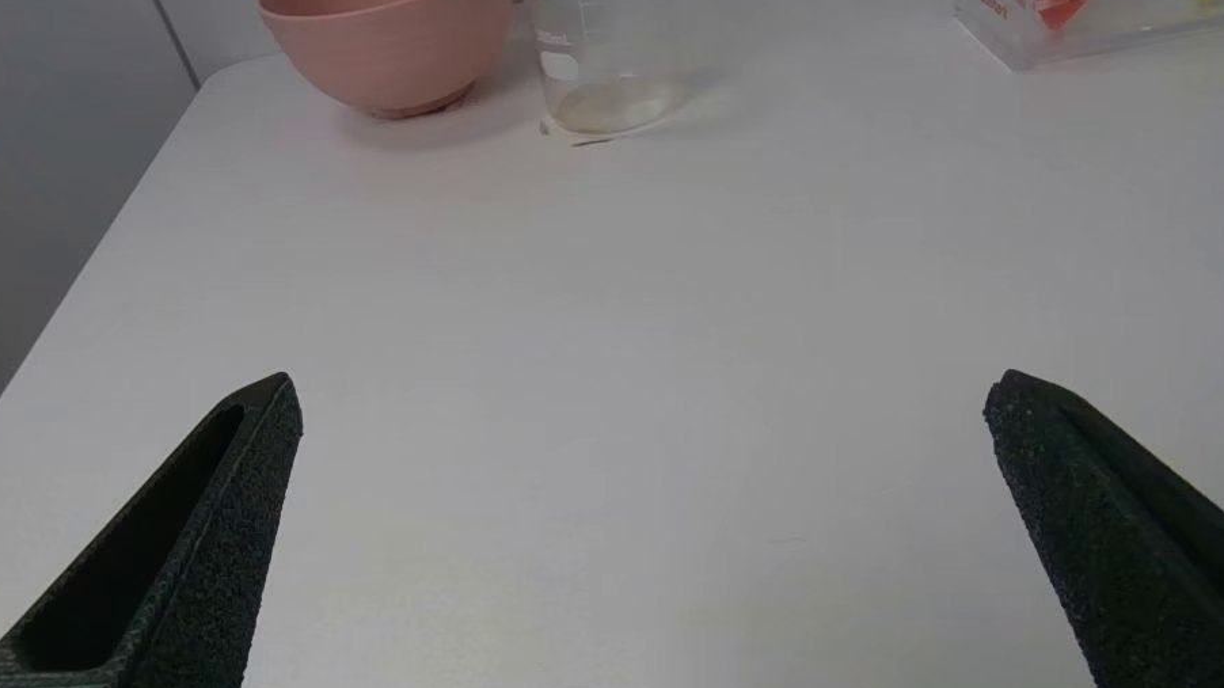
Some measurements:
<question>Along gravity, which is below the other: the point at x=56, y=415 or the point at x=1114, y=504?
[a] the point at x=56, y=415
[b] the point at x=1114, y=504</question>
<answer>[a]</answer>
